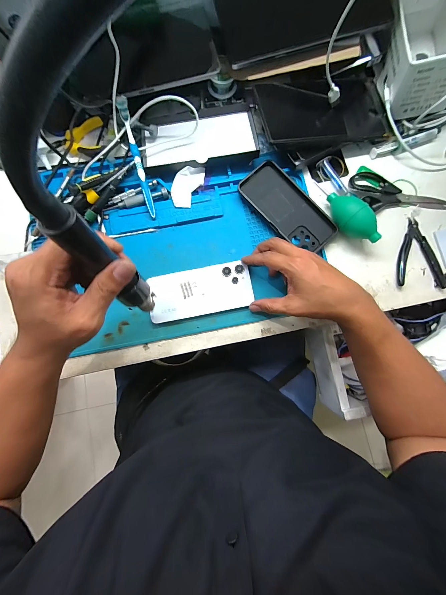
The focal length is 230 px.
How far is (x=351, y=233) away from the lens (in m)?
0.360

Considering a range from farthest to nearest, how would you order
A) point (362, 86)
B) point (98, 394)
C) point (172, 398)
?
point (98, 394), point (362, 86), point (172, 398)

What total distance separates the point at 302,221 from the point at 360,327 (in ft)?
0.644

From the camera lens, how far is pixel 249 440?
261mm

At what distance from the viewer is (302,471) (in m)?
0.212

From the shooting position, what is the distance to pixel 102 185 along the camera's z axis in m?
0.371

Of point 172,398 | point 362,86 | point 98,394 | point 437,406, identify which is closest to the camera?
point 437,406

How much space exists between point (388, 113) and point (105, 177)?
0.489 m

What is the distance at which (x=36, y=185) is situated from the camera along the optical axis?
0.136 meters

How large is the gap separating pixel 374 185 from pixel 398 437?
15.76 inches

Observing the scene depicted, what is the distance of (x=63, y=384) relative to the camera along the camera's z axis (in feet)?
3.395

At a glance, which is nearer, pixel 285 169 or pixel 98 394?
pixel 285 169

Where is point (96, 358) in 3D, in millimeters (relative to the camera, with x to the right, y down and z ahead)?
(-199, 96, 359)

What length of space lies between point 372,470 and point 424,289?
29.7 cm

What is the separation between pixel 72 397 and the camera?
1.050m

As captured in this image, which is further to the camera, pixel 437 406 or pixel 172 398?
pixel 172 398

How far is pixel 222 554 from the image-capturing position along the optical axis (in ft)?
0.546

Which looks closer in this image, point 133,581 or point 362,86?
point 133,581

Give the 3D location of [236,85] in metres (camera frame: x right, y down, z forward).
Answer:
(0.025, -0.390, 0.419)

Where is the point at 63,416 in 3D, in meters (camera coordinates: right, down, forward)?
(-0.720, 0.537, 1.028)

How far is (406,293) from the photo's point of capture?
374mm

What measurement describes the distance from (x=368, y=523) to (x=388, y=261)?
0.356m

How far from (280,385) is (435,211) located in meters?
0.429
